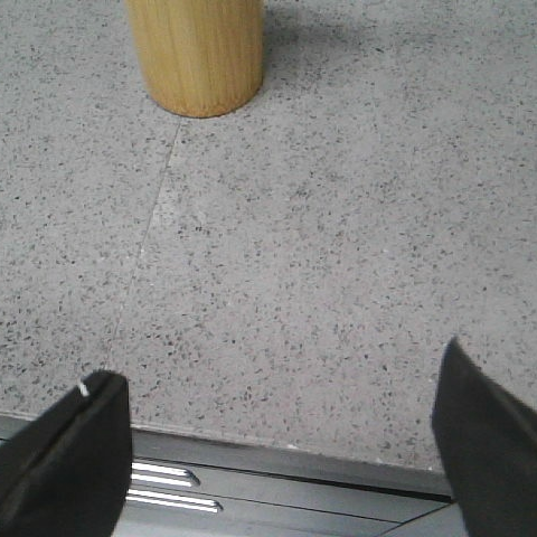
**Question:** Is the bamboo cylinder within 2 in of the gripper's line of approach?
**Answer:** no

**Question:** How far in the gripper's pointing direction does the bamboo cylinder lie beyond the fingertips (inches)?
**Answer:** 9.2

